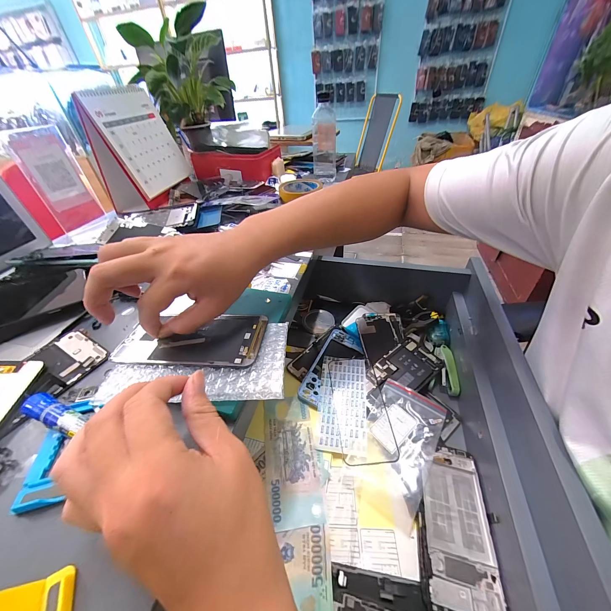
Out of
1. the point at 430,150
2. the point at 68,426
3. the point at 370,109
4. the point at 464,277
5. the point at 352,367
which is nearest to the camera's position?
the point at 68,426

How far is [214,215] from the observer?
52.0 centimetres

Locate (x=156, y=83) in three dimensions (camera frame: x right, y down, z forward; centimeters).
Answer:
(-38.0, -56.6, 65.7)

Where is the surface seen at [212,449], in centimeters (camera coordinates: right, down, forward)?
(-6.0, 9.4, 16.8)

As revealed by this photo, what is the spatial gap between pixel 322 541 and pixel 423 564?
10.2 cm

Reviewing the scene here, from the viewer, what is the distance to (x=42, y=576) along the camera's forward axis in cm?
16.2

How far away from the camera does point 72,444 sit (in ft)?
0.50

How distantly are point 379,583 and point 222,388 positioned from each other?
0.802 ft

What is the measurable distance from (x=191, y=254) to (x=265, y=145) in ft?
2.02

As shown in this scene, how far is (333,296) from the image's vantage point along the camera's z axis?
56.7 centimetres

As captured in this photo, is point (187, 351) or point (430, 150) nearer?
point (187, 351)

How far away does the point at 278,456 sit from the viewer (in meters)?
0.33

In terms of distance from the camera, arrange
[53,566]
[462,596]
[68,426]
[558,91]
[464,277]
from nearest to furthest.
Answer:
[53,566], [68,426], [462,596], [464,277], [558,91]

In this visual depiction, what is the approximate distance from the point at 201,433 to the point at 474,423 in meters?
0.37

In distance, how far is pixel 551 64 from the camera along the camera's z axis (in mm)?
1105

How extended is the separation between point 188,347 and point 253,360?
73mm

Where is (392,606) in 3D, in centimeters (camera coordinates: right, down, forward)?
(7.9, 27.4, 23.4)

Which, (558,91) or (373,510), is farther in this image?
(558,91)

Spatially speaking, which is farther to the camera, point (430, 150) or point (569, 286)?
point (430, 150)

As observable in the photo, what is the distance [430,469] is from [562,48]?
1.72 m

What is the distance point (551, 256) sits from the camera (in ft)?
0.87

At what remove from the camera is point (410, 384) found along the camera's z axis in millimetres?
397

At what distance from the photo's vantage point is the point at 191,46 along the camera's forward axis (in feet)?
2.13
